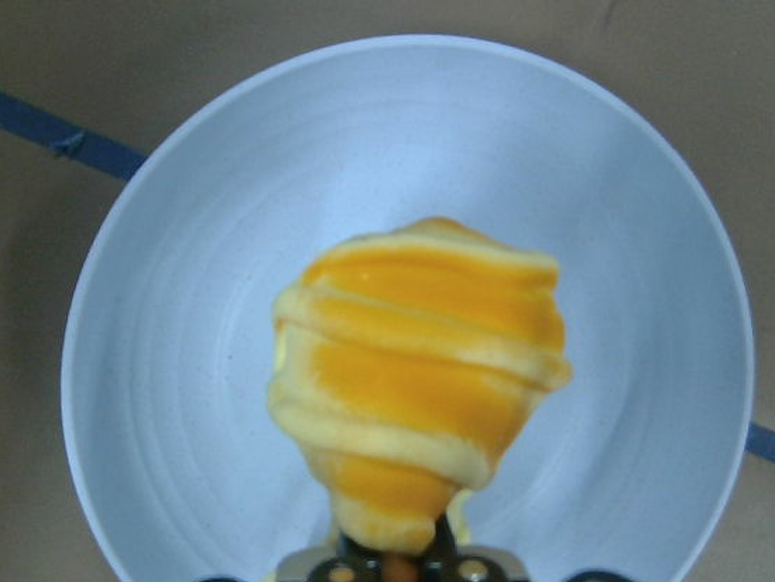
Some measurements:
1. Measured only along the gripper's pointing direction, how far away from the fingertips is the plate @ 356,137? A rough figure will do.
Approx. 0.05 m.
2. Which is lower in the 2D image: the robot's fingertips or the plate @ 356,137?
The robot's fingertips.
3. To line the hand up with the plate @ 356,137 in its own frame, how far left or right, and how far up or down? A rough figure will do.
Left by 0.01 m, up by 0.10 m.
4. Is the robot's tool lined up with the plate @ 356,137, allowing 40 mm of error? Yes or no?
No
